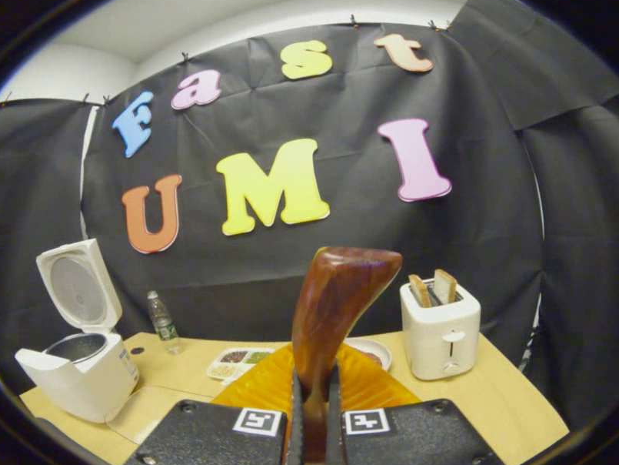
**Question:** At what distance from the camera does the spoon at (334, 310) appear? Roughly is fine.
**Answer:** ~3 inches

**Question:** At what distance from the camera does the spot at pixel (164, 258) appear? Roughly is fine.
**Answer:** ~31 inches

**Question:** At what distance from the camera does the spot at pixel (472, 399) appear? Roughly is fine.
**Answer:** ~9 inches

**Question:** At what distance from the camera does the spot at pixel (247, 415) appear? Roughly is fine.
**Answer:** ~2 inches

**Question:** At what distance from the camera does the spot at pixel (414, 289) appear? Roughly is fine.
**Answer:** ~18 inches

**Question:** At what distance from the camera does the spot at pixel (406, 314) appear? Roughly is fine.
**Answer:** ~17 inches

